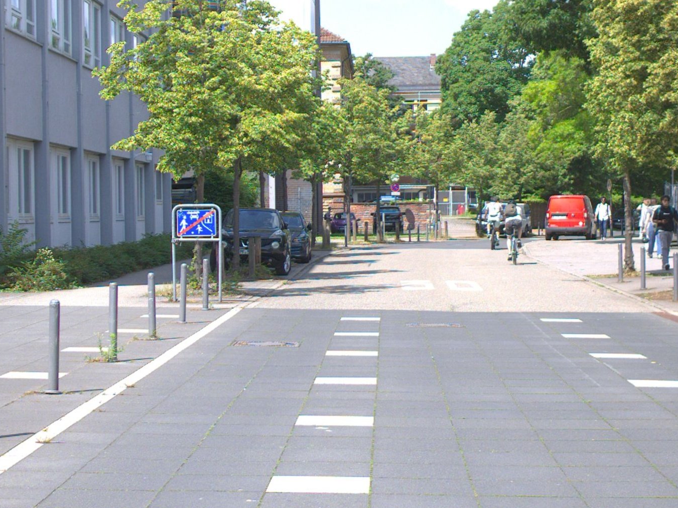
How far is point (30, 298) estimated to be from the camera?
96.1 feet

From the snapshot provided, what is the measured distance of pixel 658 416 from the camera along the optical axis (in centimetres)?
1323

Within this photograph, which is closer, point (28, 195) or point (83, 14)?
point (28, 195)

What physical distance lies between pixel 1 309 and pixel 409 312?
20.4ft

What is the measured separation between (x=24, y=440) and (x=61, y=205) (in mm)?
29472

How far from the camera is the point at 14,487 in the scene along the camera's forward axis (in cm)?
953

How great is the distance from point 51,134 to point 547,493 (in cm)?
3135

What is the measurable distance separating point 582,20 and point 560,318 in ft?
106

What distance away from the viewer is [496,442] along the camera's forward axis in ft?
38.7

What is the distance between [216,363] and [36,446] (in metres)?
6.06

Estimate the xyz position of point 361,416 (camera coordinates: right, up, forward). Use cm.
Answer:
(17, -122, 1305)

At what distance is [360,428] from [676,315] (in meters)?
14.5

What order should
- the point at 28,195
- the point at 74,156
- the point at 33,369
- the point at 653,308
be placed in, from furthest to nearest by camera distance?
the point at 74,156 > the point at 28,195 > the point at 653,308 > the point at 33,369

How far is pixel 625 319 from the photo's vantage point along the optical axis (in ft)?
82.1

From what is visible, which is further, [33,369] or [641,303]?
[641,303]

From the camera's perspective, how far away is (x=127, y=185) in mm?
49859

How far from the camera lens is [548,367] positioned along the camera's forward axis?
17307 millimetres

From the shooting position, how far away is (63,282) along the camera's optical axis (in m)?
31.6

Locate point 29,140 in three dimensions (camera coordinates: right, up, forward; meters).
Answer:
(-6.90, 2.52, 38.17)

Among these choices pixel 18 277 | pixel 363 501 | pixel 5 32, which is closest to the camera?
pixel 363 501

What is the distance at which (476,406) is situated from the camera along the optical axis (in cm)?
1389

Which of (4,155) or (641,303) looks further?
(4,155)

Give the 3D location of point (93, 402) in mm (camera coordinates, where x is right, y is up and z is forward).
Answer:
(-1970, -1185, 13752)
